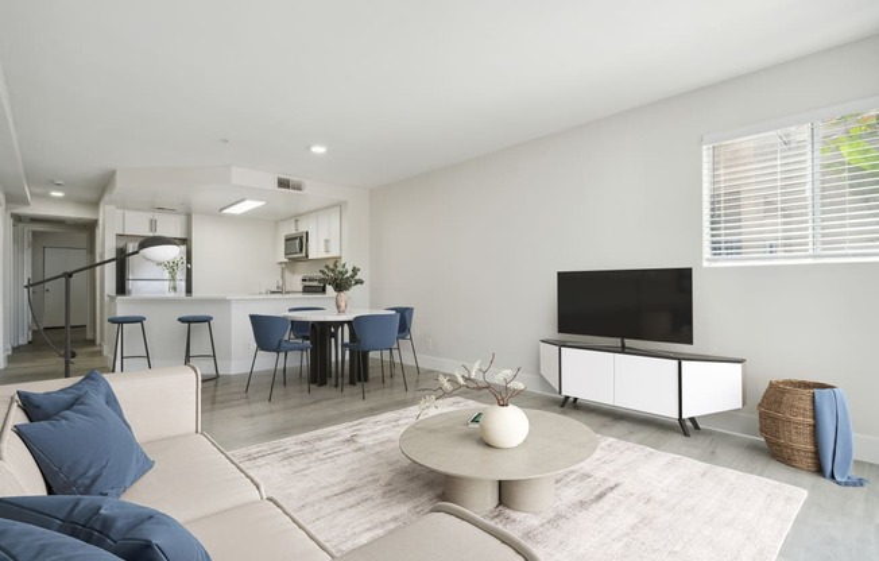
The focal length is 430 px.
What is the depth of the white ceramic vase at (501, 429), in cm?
220.1
